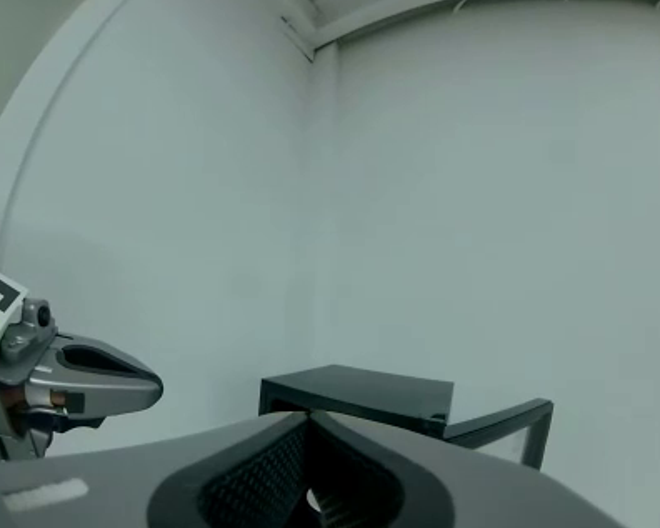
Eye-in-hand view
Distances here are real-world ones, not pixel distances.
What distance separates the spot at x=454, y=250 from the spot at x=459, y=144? 411 millimetres
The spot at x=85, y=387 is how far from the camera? 116 millimetres
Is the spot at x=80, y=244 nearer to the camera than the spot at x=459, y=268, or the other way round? the spot at x=80, y=244
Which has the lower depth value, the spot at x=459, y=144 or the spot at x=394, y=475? the spot at x=394, y=475
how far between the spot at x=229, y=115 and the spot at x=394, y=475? 1070 millimetres
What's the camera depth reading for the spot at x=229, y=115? 841 millimetres
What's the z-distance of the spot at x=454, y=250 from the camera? 786 millimetres
